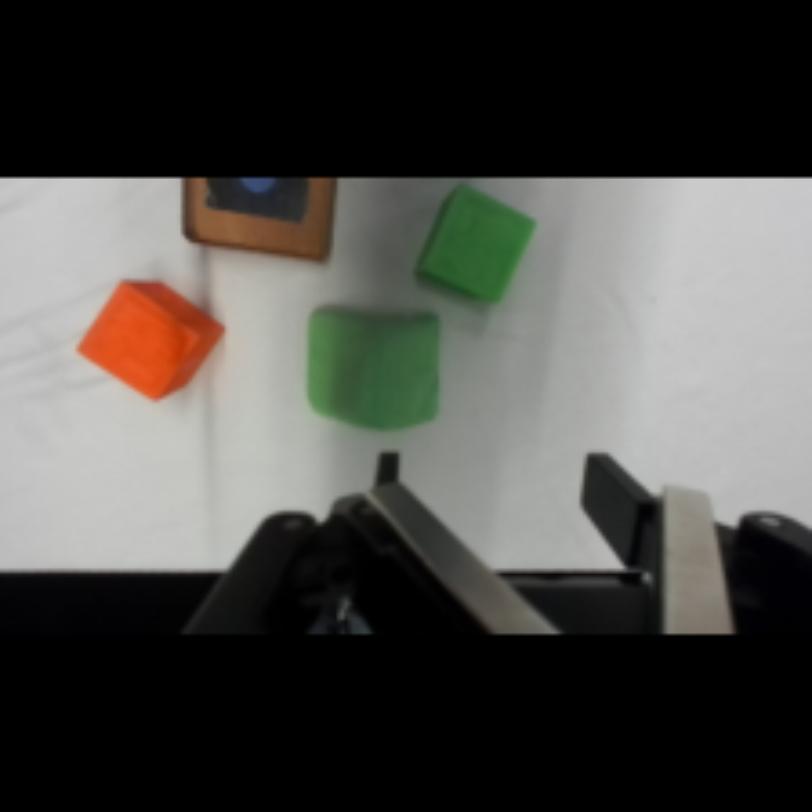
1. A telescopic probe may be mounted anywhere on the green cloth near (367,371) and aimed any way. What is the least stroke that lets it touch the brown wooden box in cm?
3.4
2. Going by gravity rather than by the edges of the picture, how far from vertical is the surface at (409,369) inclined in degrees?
55
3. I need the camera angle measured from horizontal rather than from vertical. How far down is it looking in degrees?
75
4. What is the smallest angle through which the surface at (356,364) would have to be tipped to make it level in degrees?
25
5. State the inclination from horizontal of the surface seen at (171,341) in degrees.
0
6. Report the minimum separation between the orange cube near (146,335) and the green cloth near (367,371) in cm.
5.7
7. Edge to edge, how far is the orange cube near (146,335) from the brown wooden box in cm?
3.9
